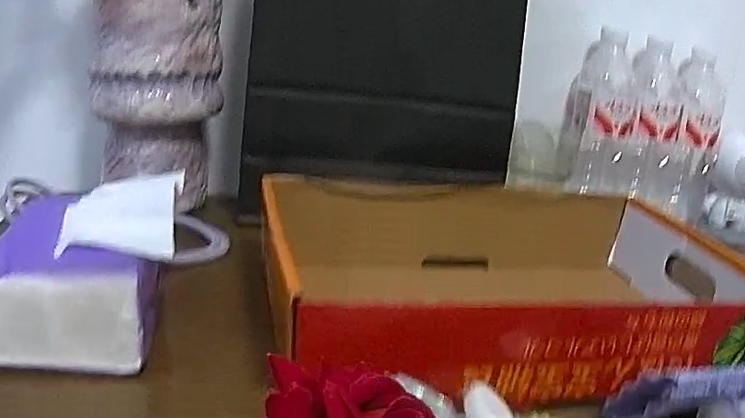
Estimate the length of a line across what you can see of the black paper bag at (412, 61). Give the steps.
True size ≈ 24.5 cm
Edge pixels: (251, 46), (518, 72)
Size in pixels = √((518 − 251)² + (72 − 46)²) = 268 px
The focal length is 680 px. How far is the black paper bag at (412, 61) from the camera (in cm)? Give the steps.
Distance from the camera = focal length × true size / size in pixels = 680 × 24.5 / 268 = 62.2 cm
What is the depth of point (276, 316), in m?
0.40
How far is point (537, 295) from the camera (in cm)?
52.8
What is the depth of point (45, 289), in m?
0.33
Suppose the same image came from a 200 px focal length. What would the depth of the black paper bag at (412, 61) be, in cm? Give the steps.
Distance from the camera = focal length × true size / size in pixels = 200 × 24.5 / 268 = 18.3 cm
